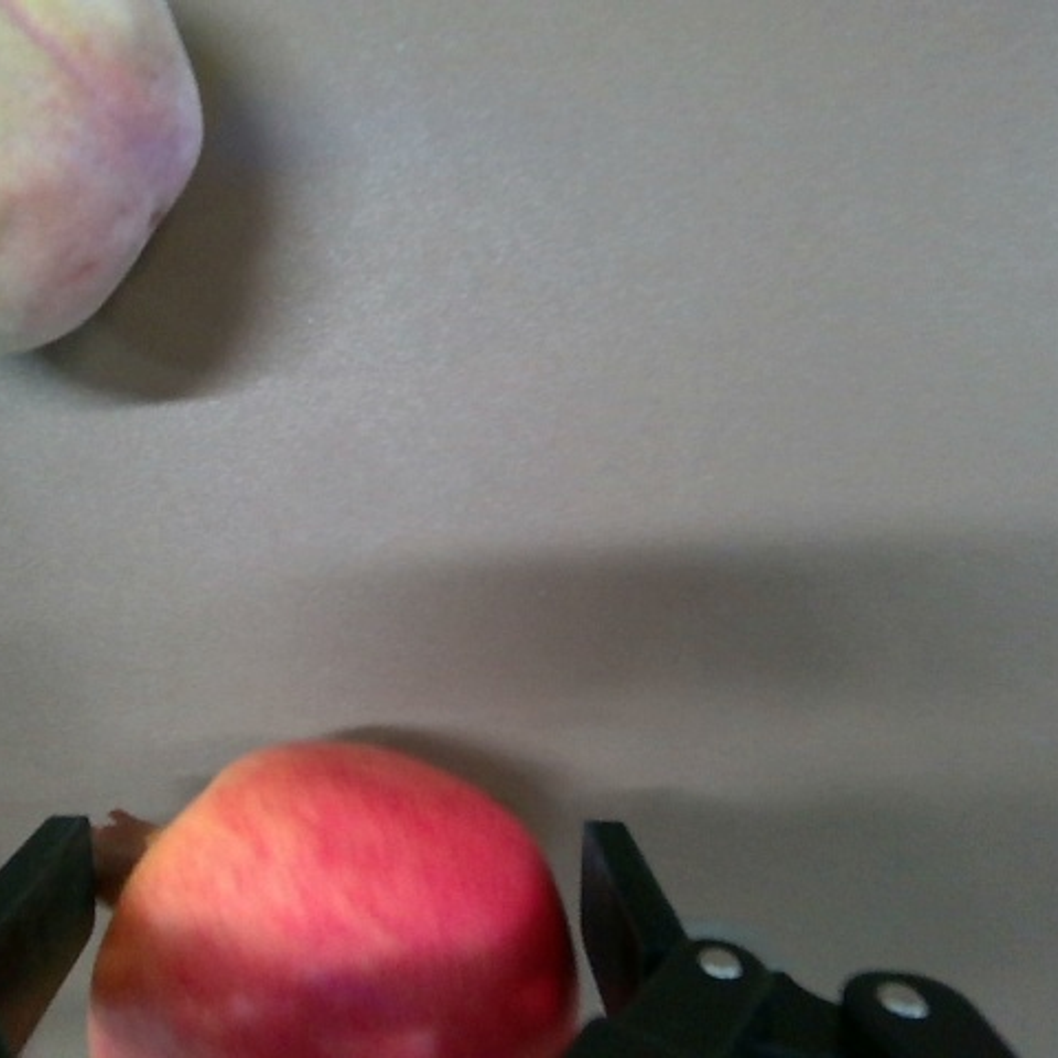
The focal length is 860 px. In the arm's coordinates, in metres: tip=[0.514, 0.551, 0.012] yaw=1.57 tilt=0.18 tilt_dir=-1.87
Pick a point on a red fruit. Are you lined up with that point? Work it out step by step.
Red fruit: at (342, 913)
Going straight down, the gripper lands at: (346, 842)
Gap right in the picture ≈ 0.010 m
Gap up in the picture ≈ 0.011 m (as if seen from straight overhead; perspective puts the point's pixel below the landing spot)
Picture right, in the arm's axes = (cos(yaw), sin(yaw)) = (cos(1.57), sin(1.57)) = (0.001, 1.000)
Picture up, in the arm's axes = (-sin(yaw), cos(yaw)) = (-1.000, 0.001)
Move = gap right × picture right + gap up × picture up = 0.010 × (0.001, 1.000) + 0.011 × (-1.000, 0.001) = (-0.011, 0.010) m
Target = tip + move = (0.514, 0.551) + (-0.011, 0.010) = (0.503, 0.561) m
Distance to move = √((-0.011)² + 0.010²) = 0.015 m
Lined up (within 0.02 m)? 0.015 < 0.02, so yes
